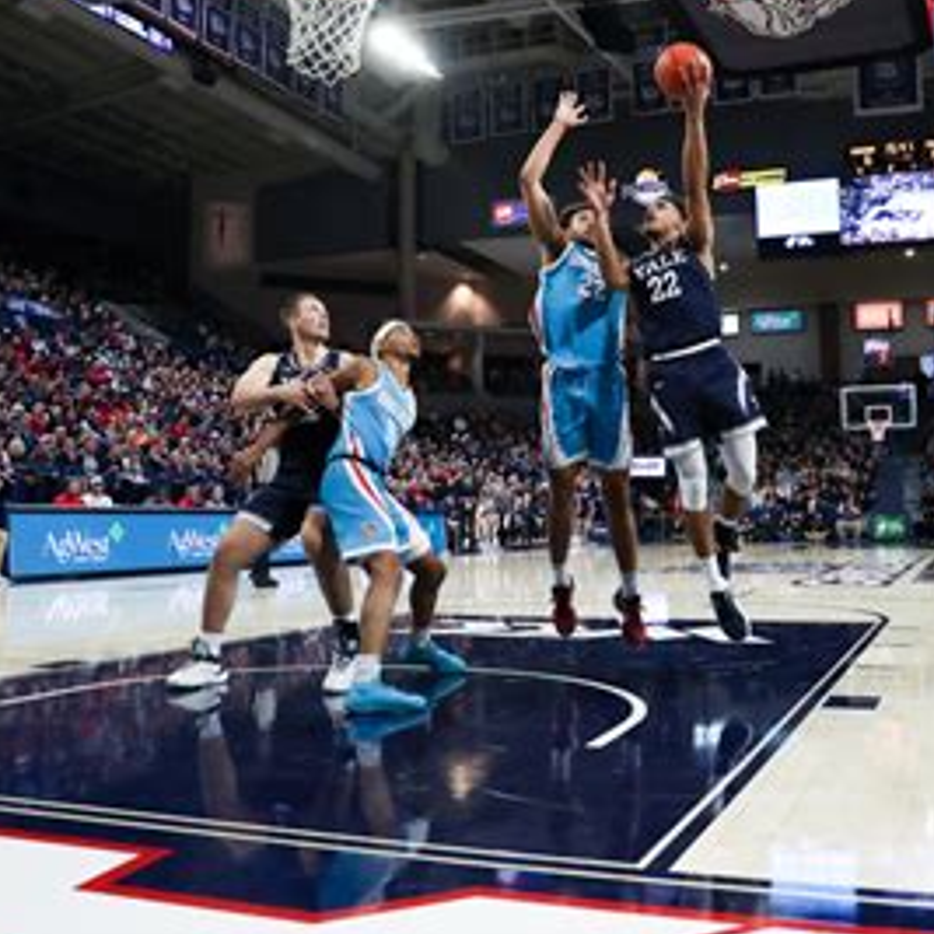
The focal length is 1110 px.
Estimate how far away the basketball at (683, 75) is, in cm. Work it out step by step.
Opposite edges: (680, 41), (680, 102)
Real span ≈ 27.1 cm
Span in pixels = 102 − 41 = 61 px
Distance = focal length × real span / span in pixels = 1110 × 27.1 / 61 = 493.1 cm
